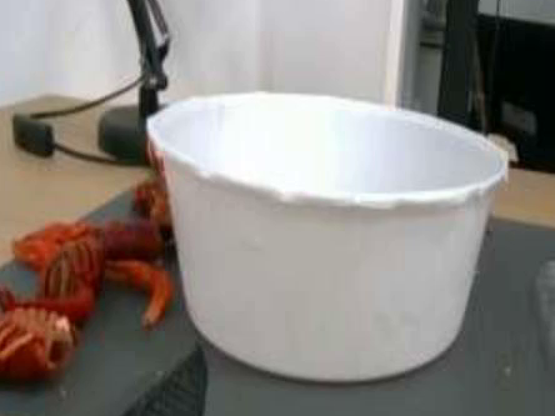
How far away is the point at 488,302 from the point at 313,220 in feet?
0.66

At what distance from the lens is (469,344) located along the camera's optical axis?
0.38 meters

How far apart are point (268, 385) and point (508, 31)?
2610 mm

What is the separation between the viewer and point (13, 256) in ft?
1.59

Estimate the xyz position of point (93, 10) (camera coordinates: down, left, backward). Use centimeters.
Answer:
(-19.9, 24.4, -92.3)

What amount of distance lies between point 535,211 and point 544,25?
85.92 inches

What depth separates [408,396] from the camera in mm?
330

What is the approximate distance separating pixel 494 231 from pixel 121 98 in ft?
1.87

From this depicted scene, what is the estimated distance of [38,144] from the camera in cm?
70.0

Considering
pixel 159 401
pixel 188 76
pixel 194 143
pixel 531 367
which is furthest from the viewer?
pixel 188 76

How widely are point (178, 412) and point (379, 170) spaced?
0.40m

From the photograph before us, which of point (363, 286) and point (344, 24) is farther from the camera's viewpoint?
point (344, 24)

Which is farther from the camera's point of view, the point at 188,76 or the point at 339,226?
the point at 188,76

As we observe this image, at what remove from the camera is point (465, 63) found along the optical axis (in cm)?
93.4

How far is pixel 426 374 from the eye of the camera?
35.1cm

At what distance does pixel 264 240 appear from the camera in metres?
0.31

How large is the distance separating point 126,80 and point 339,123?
1.678 feet

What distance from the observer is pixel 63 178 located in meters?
0.64

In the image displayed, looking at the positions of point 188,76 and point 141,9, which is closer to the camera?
point 141,9

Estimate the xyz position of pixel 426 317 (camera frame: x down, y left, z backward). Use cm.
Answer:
(4.7, -8.5, -33.7)

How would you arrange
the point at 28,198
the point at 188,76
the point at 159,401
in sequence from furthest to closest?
the point at 188,76 → the point at 28,198 → the point at 159,401

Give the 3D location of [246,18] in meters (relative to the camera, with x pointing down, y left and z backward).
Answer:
(-0.190, 0.036, -0.870)

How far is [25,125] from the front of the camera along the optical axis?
70.7cm
